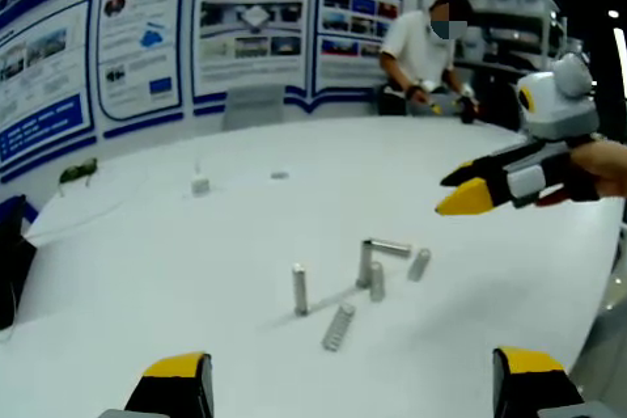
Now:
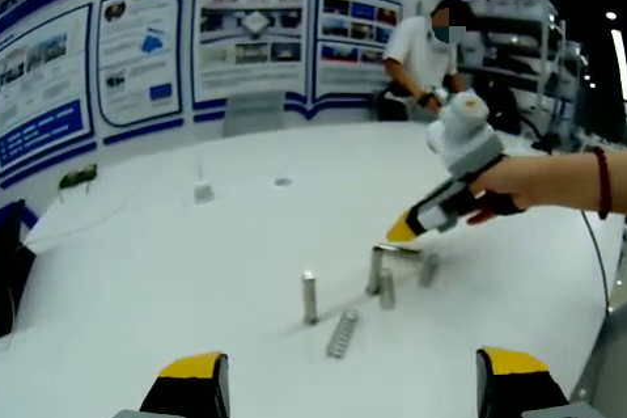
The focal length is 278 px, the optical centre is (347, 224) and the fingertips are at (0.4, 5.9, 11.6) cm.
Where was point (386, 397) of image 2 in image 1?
[377, 389]
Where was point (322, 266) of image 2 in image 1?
[314, 259]
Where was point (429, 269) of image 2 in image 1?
[420, 263]
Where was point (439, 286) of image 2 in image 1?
[430, 279]
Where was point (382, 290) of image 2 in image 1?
[373, 283]
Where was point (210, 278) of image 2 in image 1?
[205, 271]
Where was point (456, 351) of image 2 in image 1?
[446, 345]
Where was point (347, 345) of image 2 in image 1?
[342, 338]
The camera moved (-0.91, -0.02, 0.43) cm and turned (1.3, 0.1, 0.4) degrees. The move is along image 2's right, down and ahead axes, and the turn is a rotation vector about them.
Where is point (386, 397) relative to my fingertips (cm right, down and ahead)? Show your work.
Match in image 1: (377, 389)
Lens distortion: too large to triangulate
Estimated depth ≈ 19.2 cm
Right of the camera ≈ 3.2 cm
Down from the camera ≈ 14.0 cm
Offset = (right, down, depth) - fingertips = (3.2, 14.0, 19.2) - (0.4, 5.9, 11.6) = (2.8, 8.1, 7.6) cm
Would the fingertips close on that exact spot? no
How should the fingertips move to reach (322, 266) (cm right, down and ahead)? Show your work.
Match in image 1: (314, 259)
Lens distortion: small
With the camera's turn undone = (314, 259) rotated by (-1.3, -0.1, -0.4) degrees = (314, 266)
Disparity in x = 314 - 322 = -8 px, too small to triangulate
Estimated depth ≈ 34.0 cm
Right of the camera = (x - centre x) * depth / focal length = (322 - 347) * 34.0 / 278 = -3.1 cm
Down from the camera = (y - centre y) * depth / focal length = (266 - 224) * 34.0 / 278 = 5.1 cm
Offset = (right, down, depth) - fingertips = (-3.1, 5.1, 34.0) - (0.4, 5.9, 11.6) = (-3.5, -0.8, 22.4) cm
Would the fingertips close on that exact spot? no
